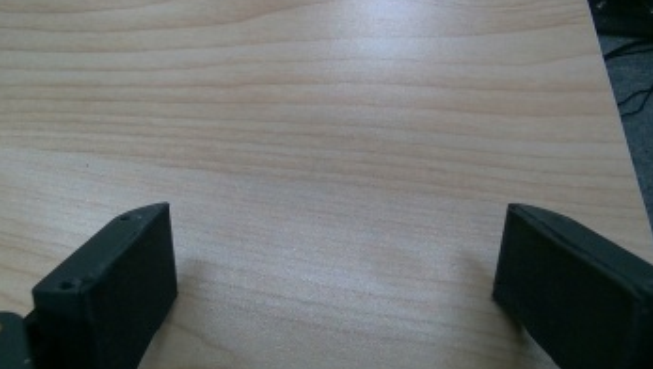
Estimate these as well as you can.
Operator: which is nearer, the spot at pixel (29, 221) or the spot at pixel (85, 6)
Answer in JSON.
Robot: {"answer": "spot at pixel (29, 221)"}
Operator: The spot at pixel (260, 245) — depth in cm? Roughly is fine. Answer in JSON.
Robot: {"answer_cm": 11}
Operator: What's the range from the camera to the spot at pixel (93, 119) in cm? Roughly is fine. Answer in JSON.
Robot: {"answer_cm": 13}
Operator: From this vantage point, how far off is the spot at pixel (366, 76) in cm? Roughly is fine. Answer in JSON.
Robot: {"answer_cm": 14}
Operator: What depth would a depth sensor at the camera report for the spot at pixel (364, 149) in cm? Roughly is fine. Answer in JSON.
Robot: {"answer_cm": 13}
Operator: i need the depth for the spot at pixel (127, 91)
Use cm. Roughly is fine. Answer in JSON.
Robot: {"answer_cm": 13}
Operator: Say how far the spot at pixel (85, 6) is from the spot at pixel (93, 119). Use cm. Roughly is fine. Answer in JSON.
Robot: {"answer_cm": 6}
